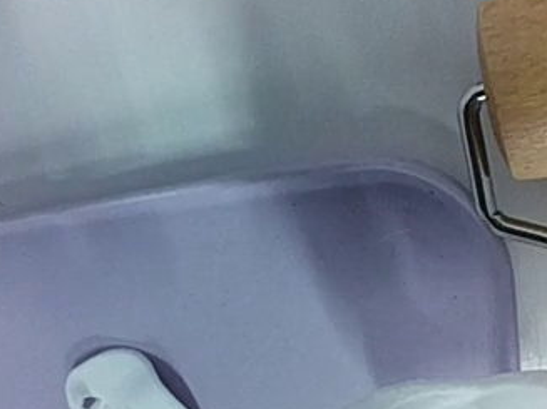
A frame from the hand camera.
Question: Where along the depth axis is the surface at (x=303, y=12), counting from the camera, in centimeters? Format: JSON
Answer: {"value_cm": 15.2}

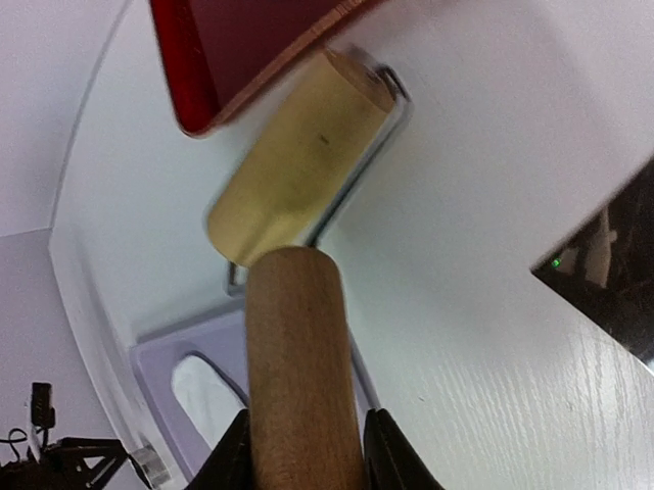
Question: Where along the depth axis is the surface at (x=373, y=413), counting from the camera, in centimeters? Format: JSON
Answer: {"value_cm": 7.8}

